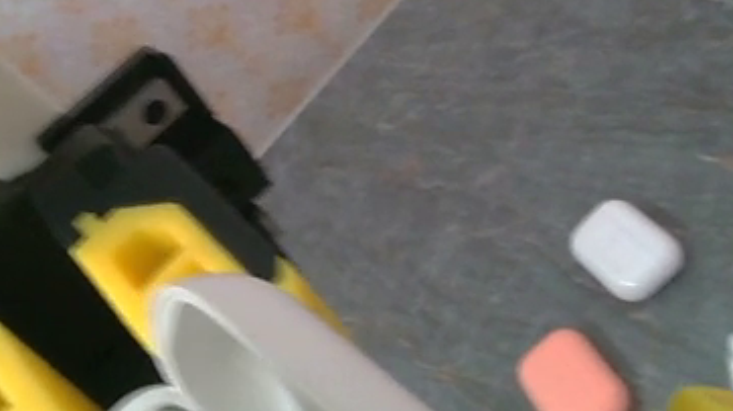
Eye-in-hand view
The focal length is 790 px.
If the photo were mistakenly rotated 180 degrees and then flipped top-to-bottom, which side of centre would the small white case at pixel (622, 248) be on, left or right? left
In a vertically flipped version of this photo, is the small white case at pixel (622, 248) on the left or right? right
